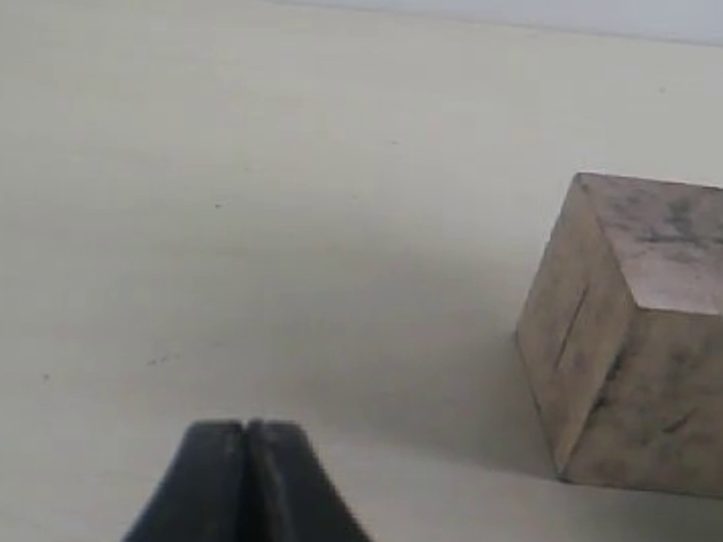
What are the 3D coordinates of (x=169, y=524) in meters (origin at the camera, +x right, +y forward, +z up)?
(-0.017, 0.089, -0.023)

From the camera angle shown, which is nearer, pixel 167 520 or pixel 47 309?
pixel 167 520

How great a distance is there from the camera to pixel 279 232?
447 millimetres

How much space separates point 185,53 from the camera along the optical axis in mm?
582

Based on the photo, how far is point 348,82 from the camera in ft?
1.900

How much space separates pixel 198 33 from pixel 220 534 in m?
0.549

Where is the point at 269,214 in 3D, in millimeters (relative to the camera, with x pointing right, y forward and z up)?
(-42, 458, 26)

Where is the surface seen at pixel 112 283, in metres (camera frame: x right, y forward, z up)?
(-0.102, 0.402, -0.005)

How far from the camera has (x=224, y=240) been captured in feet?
1.428

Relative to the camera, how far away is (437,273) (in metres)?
0.440

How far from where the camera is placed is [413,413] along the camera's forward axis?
37.2 cm

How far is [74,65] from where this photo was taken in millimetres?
548

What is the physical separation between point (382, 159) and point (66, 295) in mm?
191

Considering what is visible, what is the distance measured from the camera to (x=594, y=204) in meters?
0.349

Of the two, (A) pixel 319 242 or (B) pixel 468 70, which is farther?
(B) pixel 468 70

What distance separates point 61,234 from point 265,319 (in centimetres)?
10.1

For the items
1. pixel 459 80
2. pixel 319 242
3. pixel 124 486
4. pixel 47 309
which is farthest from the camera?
pixel 459 80

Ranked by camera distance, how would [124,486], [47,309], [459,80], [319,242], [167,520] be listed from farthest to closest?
[459,80], [319,242], [47,309], [124,486], [167,520]

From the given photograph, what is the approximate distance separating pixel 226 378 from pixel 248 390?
0.010 m

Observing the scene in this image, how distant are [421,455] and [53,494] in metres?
0.125

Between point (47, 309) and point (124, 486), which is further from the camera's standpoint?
point (47, 309)

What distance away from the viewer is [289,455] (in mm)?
107

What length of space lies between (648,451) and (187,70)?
342 millimetres
